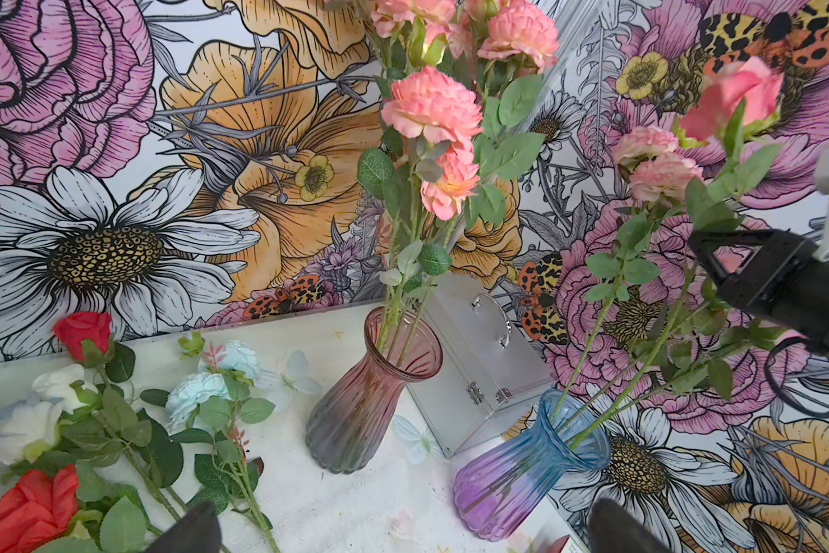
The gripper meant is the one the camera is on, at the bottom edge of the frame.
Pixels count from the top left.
Q1. The pale blue bloom @ [206, 385] is how far from the camera, in mm?
A1. approx. 443 mm

Q2. Is the pale blue bloom @ [206, 385] positioned to the left or right of the gripper in this frame?
A2. left

